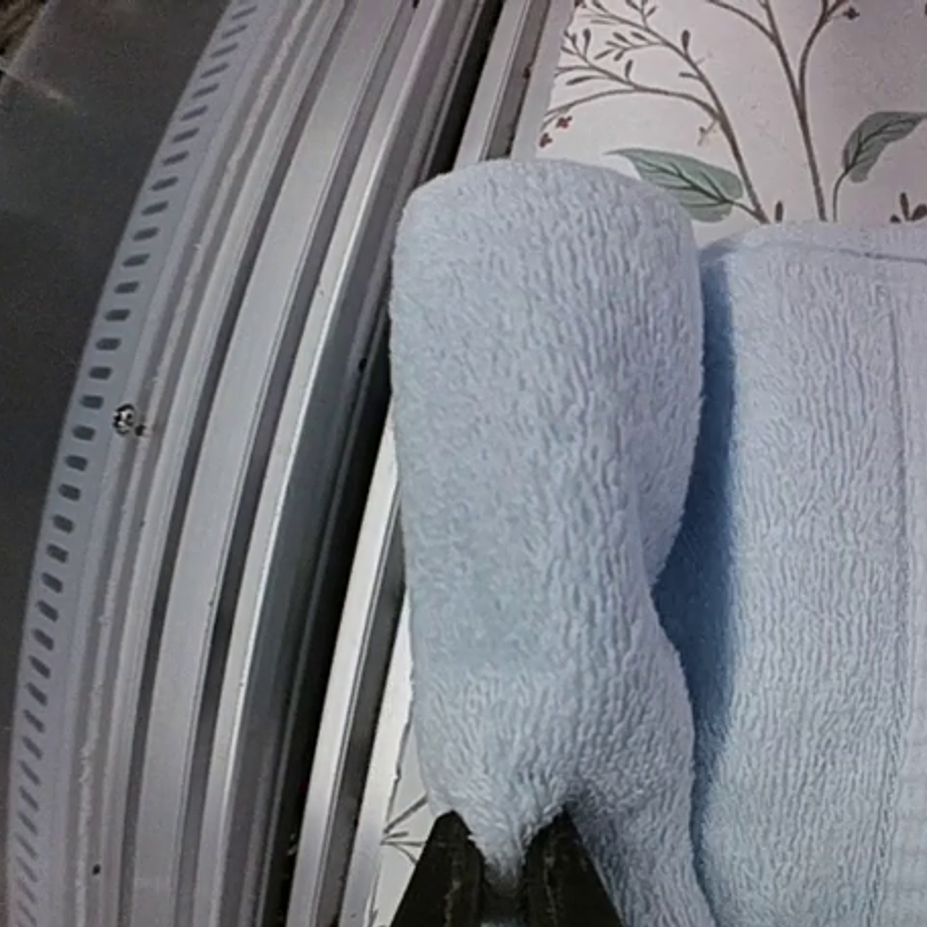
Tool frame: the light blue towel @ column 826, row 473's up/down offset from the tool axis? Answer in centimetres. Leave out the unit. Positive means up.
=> 4.6
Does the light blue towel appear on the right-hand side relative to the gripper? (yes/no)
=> Yes.
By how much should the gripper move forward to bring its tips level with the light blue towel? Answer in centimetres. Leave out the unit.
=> 2.9
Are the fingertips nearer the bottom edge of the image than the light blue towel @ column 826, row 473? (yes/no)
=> Yes.
